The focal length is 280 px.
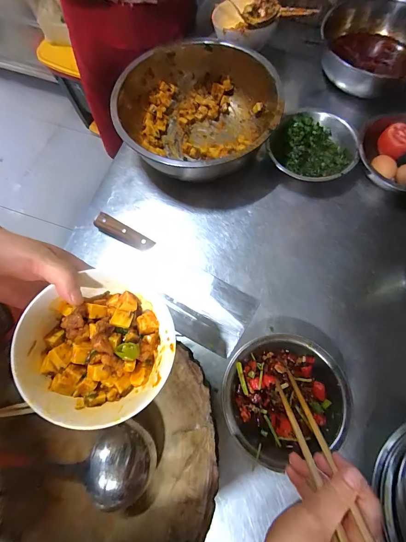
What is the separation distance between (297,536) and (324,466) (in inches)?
2.93

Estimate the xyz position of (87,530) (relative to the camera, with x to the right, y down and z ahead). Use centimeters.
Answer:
(-12.4, 27.9, 30.1)

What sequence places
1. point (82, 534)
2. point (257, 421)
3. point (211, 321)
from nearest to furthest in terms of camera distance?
1. point (82, 534)
2. point (257, 421)
3. point (211, 321)

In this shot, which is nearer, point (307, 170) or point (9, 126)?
point (307, 170)

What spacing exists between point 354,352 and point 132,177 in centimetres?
51.6

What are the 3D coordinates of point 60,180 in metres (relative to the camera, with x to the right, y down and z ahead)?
(-0.909, -0.575, 1.779)

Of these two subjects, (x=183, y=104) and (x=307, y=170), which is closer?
(x=307, y=170)

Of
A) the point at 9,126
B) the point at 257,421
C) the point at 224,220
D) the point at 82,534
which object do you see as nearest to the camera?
the point at 82,534

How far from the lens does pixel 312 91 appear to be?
2.119 ft

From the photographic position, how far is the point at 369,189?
0.537m

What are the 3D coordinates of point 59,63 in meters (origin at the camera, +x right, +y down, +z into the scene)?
(-0.618, -0.889, 1.202)

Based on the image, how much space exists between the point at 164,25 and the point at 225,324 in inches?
26.41

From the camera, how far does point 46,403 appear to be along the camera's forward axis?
24.8cm

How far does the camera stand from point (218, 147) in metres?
0.568

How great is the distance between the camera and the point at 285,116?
55.1cm

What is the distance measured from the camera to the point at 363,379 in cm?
43.1

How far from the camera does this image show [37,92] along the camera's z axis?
1.595 meters

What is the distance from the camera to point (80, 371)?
0.882ft

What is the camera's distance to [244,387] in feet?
1.345

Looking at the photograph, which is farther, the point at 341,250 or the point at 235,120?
the point at 235,120

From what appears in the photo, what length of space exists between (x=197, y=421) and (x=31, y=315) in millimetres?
218

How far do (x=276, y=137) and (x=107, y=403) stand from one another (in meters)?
0.537

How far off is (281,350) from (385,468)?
0.591ft
